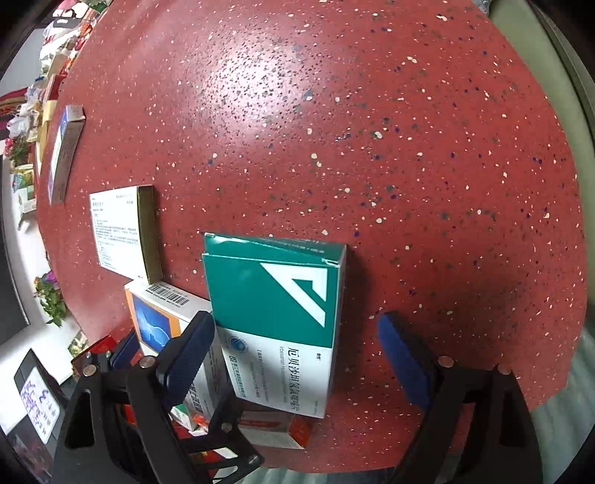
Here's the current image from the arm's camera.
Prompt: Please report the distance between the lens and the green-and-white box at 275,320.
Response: About 0.104 meters.

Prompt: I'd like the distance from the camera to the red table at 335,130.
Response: About 0.104 meters.

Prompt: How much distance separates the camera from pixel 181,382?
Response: About 0.071 meters.

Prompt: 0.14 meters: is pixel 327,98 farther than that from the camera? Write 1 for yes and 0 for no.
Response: 0

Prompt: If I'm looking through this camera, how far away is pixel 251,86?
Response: About 0.106 meters.

